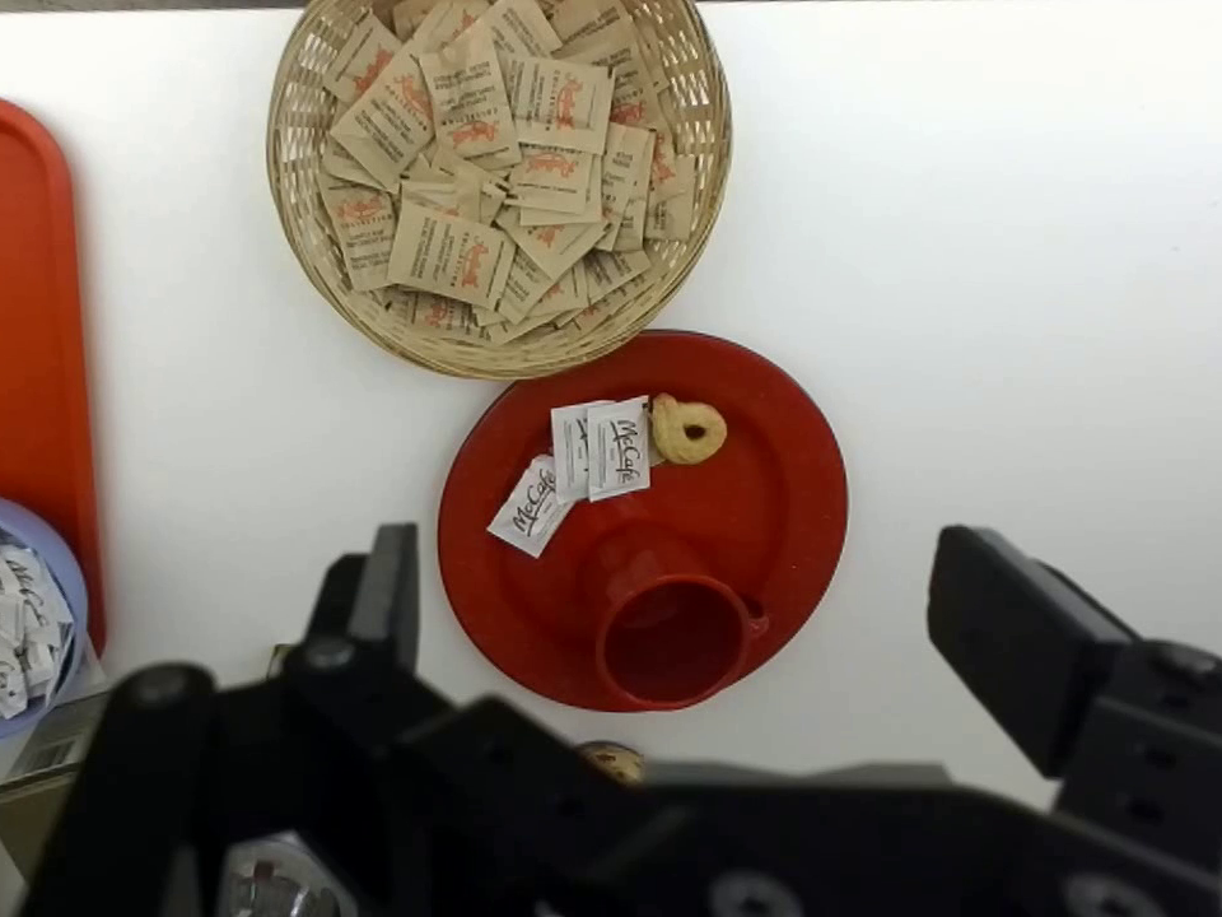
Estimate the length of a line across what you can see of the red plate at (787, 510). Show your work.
True span ≈ 27.2 cm
Edge pixels: (450, 599), (838, 448)
Span in the image = √((838 - 450)² + (599 - 448)²) = 416 px
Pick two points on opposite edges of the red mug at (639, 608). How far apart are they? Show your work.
True span ≈ 12.0 cm
Edge pixels: (584, 556), (722, 687)
Span in the image = √((722 - 584)² + (687 - 556)²) = 190 px
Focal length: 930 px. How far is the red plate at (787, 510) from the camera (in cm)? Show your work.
Depth = focal length × true span / span in the image = 930 × 27.2 / 416 = 60.8 cm
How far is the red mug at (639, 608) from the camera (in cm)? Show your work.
Depth = focal length × true span / span in the image = 930 × 12.0 / 190 = 58.7 cm
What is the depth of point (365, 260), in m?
0.512
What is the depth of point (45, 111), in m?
0.510
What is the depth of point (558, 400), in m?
0.585
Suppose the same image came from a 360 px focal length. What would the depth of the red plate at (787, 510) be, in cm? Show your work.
Depth = focal length × true span / span in the image = 360 × 27.2 / 416 = 23.5 cm
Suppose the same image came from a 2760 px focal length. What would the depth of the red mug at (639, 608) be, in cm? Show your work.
Depth = focal length × true span / span in the image = 2760 × 12.0 / 190 = 174.3 cm
